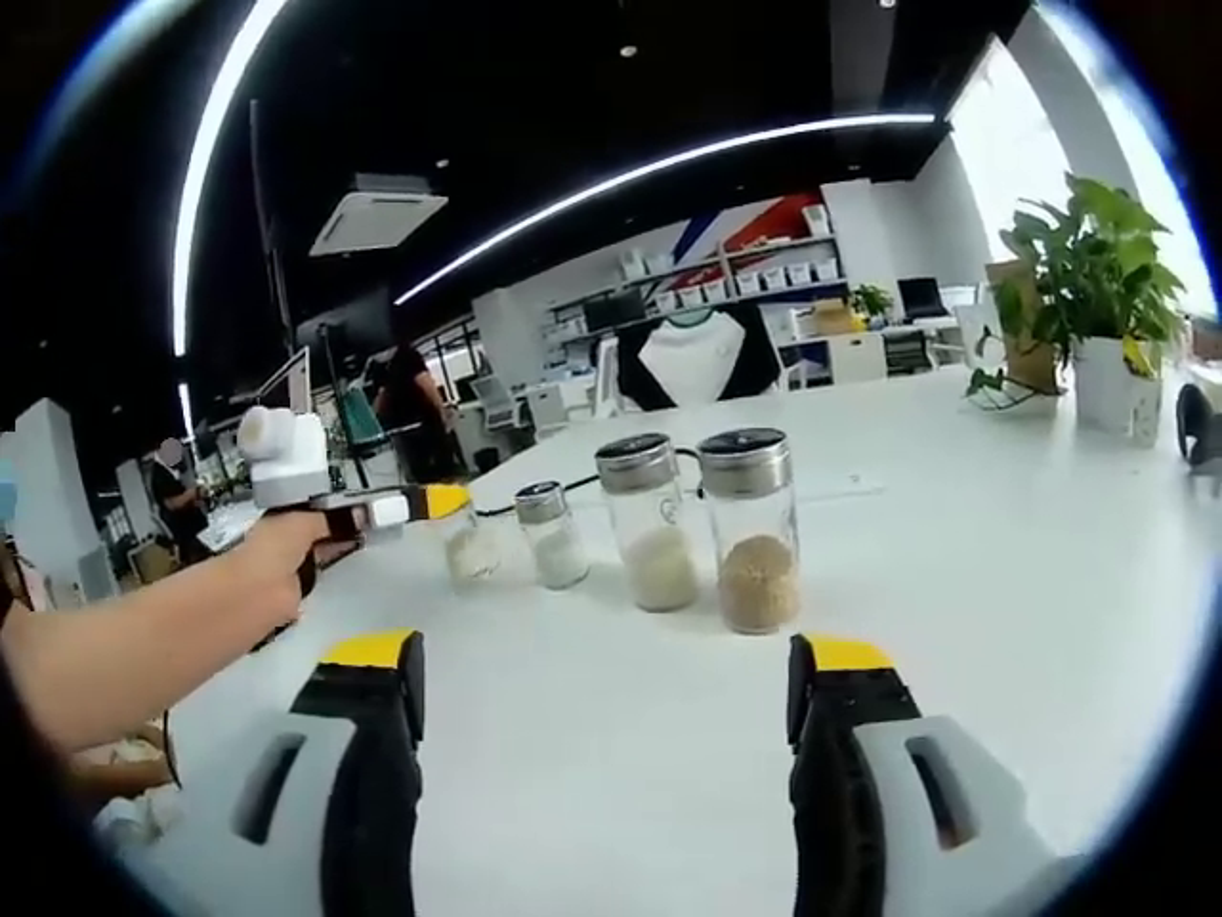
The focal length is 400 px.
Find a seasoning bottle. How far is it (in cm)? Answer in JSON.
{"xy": [638, 472], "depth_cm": 25.6}
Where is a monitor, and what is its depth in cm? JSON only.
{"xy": [919, 291], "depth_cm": 209.0}
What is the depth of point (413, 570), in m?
0.456
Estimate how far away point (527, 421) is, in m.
3.703
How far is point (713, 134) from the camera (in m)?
2.745
